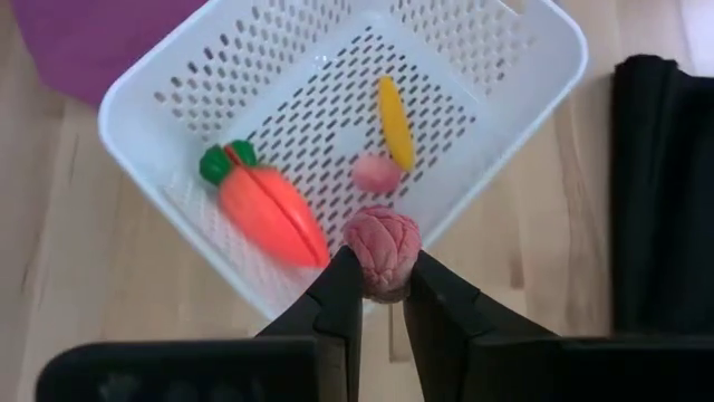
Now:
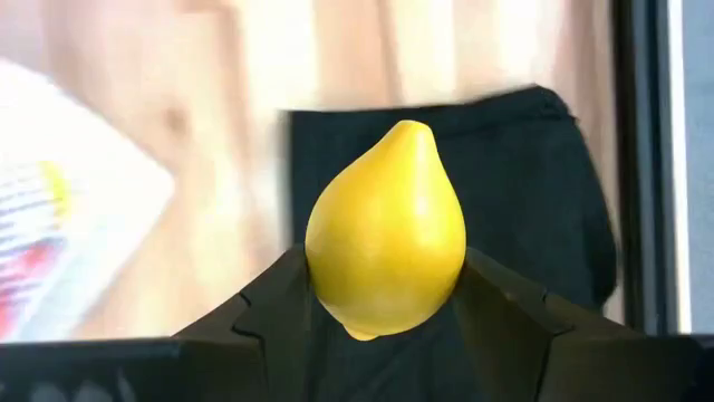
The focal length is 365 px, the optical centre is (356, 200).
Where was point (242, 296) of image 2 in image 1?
on the gripper
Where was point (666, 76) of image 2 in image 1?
out of view
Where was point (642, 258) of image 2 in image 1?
out of view
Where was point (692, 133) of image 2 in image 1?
out of view
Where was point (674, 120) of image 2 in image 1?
out of view
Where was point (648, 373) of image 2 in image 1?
on the gripper
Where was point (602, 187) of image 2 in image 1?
out of view
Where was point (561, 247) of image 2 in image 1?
out of view
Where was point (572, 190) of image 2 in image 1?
out of view
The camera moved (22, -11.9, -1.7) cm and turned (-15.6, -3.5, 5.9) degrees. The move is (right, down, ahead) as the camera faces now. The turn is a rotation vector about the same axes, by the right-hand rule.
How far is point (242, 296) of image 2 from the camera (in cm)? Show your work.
Same point in image 1: it moves with the camera, so can't triangulate
Estimated depth ≈ 7.3 cm
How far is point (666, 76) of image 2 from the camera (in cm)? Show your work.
Same point in image 1: out of view, so can't triangulate
Estimated depth ≈ 20.4 cm
